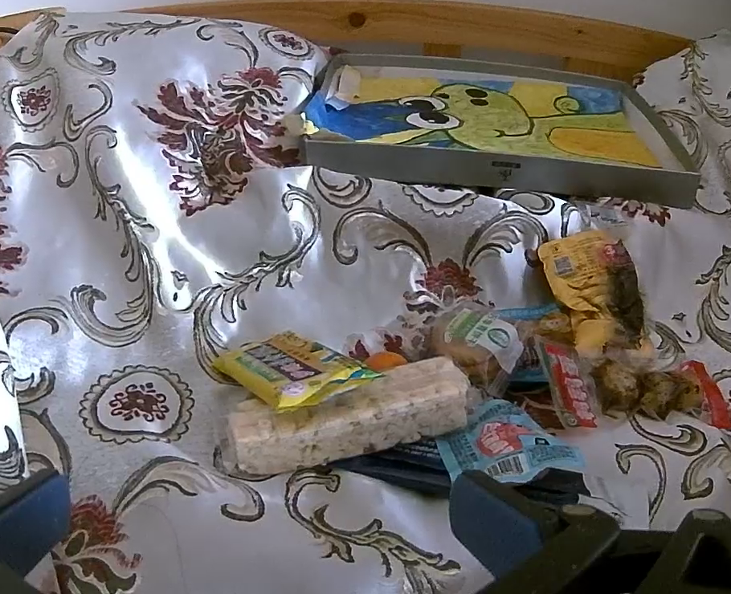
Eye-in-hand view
Input: Which is closer to the camera if you compare the blue packet near (504, 442) and the wooden bed rail near (336, 13)? Answer in a sentence.
Output: Between the blue packet near (504, 442) and the wooden bed rail near (336, 13), the one closer to the camera is the blue packet.
Input: Which is closer to the camera if you compare the yellow pouch near (589, 274) and the yellow packet near (297, 373)? Answer in a sentence.
Output: Between the yellow pouch near (589, 274) and the yellow packet near (297, 373), the one closer to the camera is the yellow packet.
Input: Which is closer to the camera if you compare pixel (463, 18) and the grey tray near (496, 166)? Answer in a sentence.
Output: Between pixel (463, 18) and the grey tray near (496, 166), the one closer to the camera is the grey tray near (496, 166).
